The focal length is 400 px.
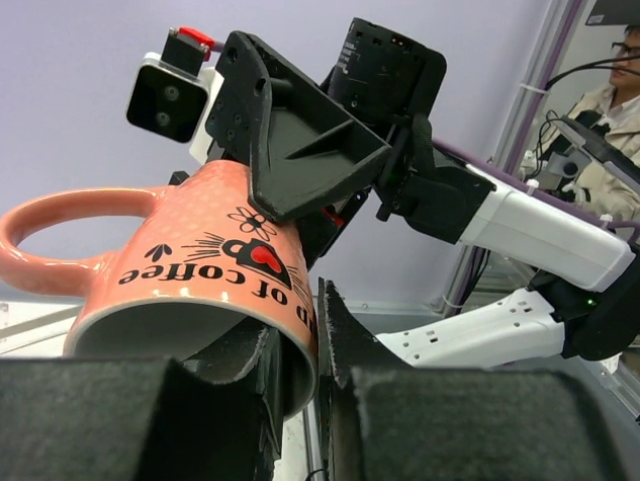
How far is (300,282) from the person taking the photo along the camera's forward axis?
4.79 inches

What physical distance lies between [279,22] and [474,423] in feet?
1.925

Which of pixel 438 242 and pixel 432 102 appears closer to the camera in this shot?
pixel 432 102

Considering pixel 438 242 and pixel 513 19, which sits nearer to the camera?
pixel 513 19

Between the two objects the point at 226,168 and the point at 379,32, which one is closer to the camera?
the point at 226,168

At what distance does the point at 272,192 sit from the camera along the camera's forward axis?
140 millimetres

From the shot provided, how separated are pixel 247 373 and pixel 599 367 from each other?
794 mm

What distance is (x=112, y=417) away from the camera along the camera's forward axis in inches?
1.26

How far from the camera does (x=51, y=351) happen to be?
549 mm

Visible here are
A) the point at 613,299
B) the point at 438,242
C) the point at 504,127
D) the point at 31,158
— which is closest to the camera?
the point at 613,299

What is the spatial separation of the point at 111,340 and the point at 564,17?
2.150 ft

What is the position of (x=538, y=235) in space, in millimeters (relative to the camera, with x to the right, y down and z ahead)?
(186, -4, 331)

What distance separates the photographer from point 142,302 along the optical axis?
3.74 inches

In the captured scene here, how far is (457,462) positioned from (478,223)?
1.013ft

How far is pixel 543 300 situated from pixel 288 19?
0.466 m

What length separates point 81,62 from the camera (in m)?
0.515

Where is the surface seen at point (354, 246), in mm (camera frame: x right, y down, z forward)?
(60, 11, 687)

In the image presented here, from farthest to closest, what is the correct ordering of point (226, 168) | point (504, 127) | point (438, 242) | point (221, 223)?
point (438, 242)
point (504, 127)
point (226, 168)
point (221, 223)

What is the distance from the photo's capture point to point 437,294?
2.481ft

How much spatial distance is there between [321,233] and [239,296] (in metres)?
0.114

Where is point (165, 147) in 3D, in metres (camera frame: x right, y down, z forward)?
(-0.226, -0.136, 0.577)

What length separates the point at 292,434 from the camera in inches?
19.41

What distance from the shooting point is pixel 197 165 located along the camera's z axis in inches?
23.36
